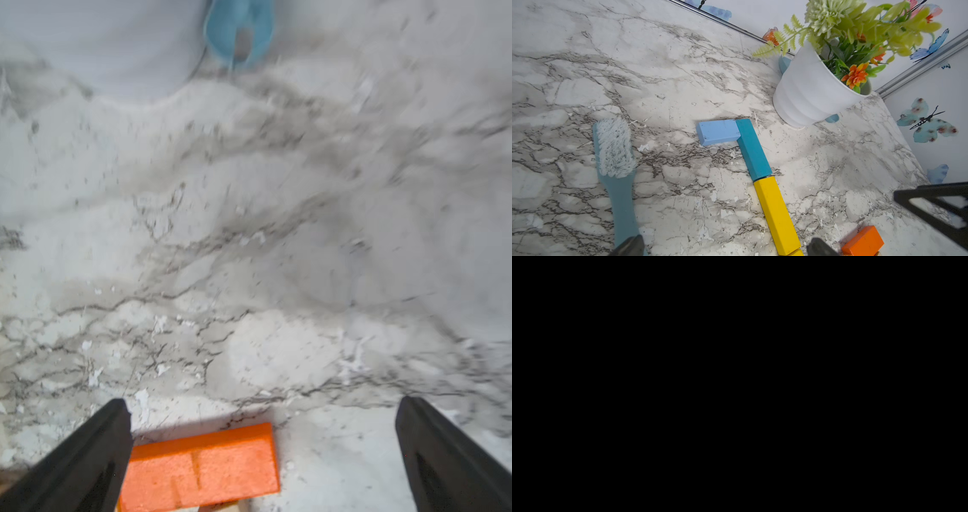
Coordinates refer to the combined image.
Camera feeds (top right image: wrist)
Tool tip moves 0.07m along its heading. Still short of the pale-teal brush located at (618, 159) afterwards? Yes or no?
yes
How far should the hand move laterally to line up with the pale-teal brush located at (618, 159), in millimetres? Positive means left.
109
